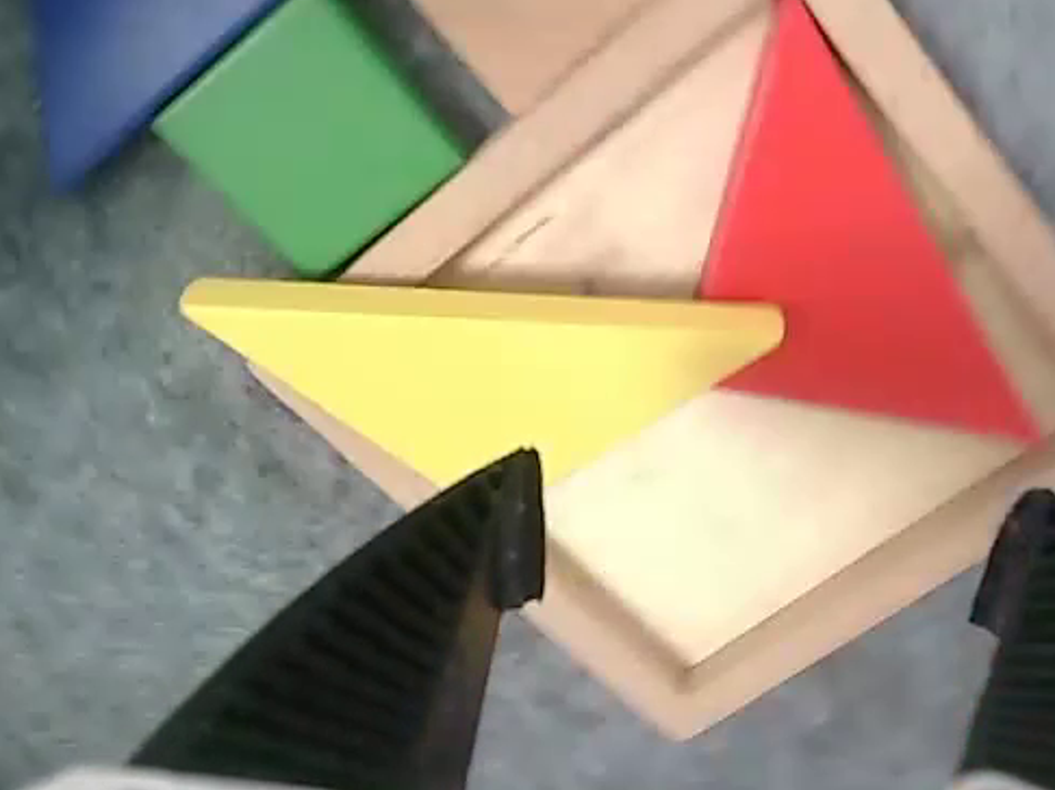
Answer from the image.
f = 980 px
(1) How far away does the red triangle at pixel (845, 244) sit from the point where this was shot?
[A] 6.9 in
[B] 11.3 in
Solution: A
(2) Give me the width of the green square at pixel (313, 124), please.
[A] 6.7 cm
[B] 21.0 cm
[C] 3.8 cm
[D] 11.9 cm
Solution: C
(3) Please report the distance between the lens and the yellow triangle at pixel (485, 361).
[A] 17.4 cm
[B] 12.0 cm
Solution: A
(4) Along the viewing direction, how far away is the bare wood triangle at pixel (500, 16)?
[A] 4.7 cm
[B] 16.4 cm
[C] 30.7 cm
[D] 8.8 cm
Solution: B
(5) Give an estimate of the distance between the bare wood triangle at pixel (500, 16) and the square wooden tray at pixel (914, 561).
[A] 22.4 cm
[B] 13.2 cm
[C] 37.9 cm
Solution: B
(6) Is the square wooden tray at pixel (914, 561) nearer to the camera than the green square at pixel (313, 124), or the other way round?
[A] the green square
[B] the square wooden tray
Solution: A
